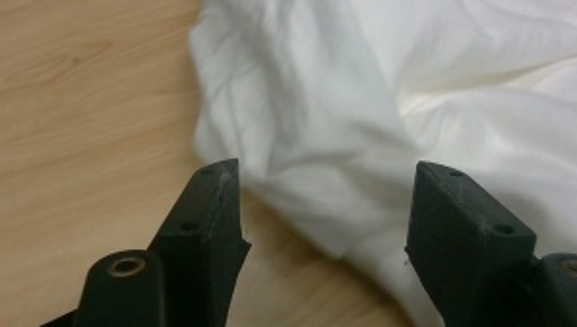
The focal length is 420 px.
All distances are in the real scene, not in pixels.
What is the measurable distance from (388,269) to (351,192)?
32 millimetres

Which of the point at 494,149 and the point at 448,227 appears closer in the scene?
the point at 448,227

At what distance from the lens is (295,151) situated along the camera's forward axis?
0.16 meters

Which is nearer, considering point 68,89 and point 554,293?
point 554,293

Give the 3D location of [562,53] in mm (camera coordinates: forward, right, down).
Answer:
(208, 135, -54)

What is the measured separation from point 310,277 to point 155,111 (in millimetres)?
118

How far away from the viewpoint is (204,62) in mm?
211

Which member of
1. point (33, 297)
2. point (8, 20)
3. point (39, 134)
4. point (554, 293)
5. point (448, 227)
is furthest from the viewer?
point (8, 20)

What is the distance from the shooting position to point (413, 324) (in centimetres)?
15.4

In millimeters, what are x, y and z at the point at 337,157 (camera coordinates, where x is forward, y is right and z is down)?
(163, 19, -2)

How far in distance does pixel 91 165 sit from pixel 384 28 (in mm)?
151

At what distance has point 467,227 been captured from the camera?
7.8 cm

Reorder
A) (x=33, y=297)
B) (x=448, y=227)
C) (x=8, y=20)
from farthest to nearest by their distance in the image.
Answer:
1. (x=8, y=20)
2. (x=33, y=297)
3. (x=448, y=227)

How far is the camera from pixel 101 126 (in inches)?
8.51

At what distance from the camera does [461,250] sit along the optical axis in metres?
0.08

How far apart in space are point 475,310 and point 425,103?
5.14 inches

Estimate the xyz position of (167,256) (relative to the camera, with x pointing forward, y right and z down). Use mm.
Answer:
(75, -22, 17)

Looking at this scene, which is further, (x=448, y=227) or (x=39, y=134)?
(x=39, y=134)

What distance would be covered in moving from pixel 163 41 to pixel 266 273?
15.3 cm

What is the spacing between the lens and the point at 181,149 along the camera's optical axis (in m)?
0.20

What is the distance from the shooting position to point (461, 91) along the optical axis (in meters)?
0.19

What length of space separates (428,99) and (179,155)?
12.0 centimetres

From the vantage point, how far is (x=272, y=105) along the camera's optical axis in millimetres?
181
